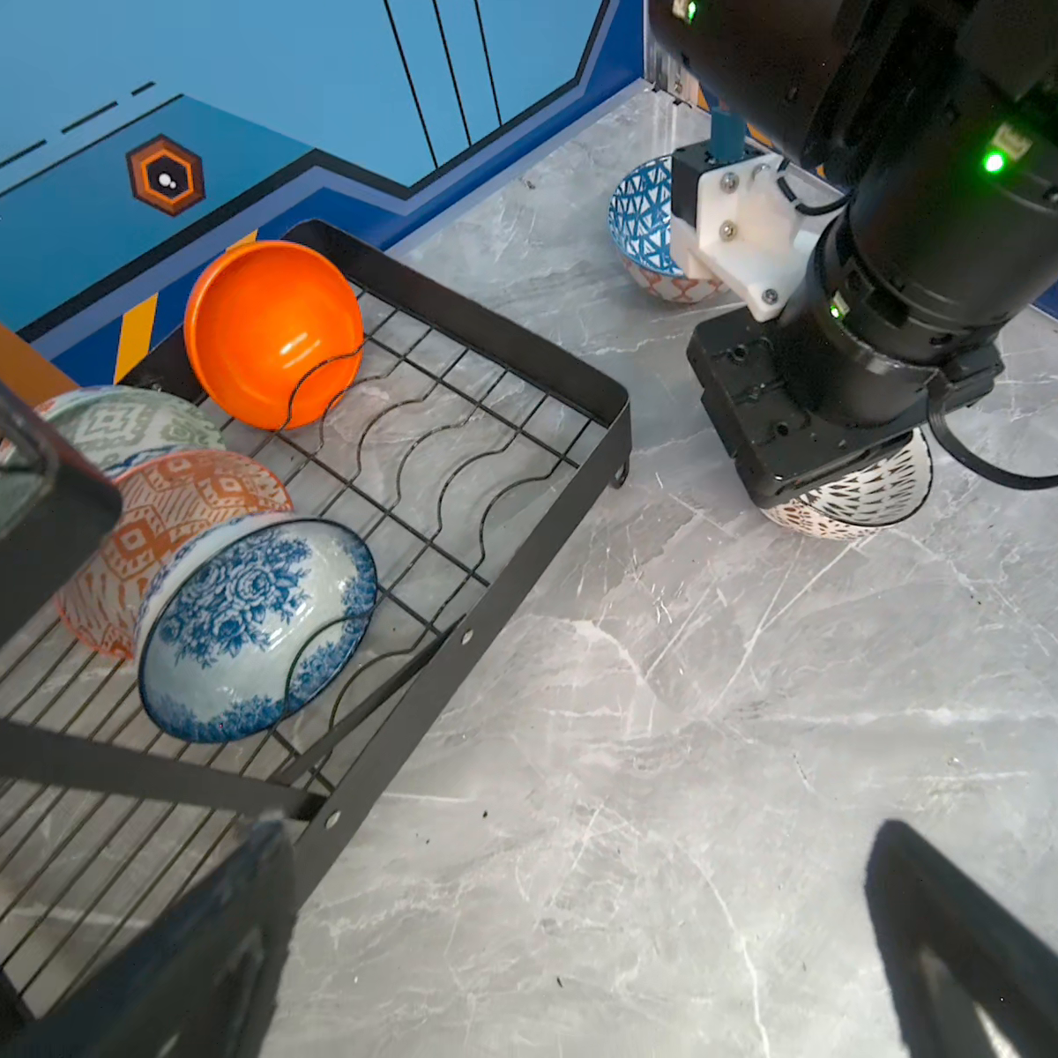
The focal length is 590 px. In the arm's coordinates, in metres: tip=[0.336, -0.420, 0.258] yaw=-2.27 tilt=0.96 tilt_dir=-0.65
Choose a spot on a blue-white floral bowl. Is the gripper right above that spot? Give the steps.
Blue-white floral bowl: pixel (256, 611)
Spot straight below the gripper: (610, 863)
Offset right in the picture ≈ -0.197 m
Offset up in the picture ≈ 0.119 m
Picture right, in the arm's axes = (cos(yaw), sin(yaw)) = (cos(-2.27), sin(-2.27)) = (-0.644, -0.765)
Picture up, in the arm's axes = (-sin(yaw), cos(yaw)) = (0.765, -0.644)
Move = offset right · picture right + offset up · picture up = -0.197 · (-0.644, -0.765) + 0.119 · (0.765, -0.644) = (0.218, 0.074) m
Target = tip + move = (0.336, -0.420) + (0.218, 0.074) = (0.554, -0.346) m
Distance to move = √(0.218² + 0.074²) = 0.230 m
Lined up (within 0.02 m)? 0.230 ≥ 0.02, so no
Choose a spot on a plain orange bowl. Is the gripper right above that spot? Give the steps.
Plain orange bowl: pixel (273, 324)
Spot straight below the gripper: (610, 863)
Offset right in the picture ≈ -0.214 m
Offset up in the picture ≈ 0.296 m
Picture right, in the arm's axes = (cos(yaw), sin(yaw)) = (cos(-2.27), sin(-2.27)) = (-0.644, -0.765)
Picture up, in the arm's axes = (-sin(yaw), cos(yaw)) = (0.765, -0.644)
Move = offset right · picture right + offset up · picture up = -0.214 · (-0.644, -0.765) + 0.296 · (0.765, -0.644) = (0.364, -0.027) m
Target = tip + move = (0.336, -0.420) + (0.364, -0.027) = (0.700, -0.447) m
Distance to move = √(0.364² + (-0.027)²) = 0.365 m
Lined up (within 0.02 m)? 0.365 ≥ 0.02, so no
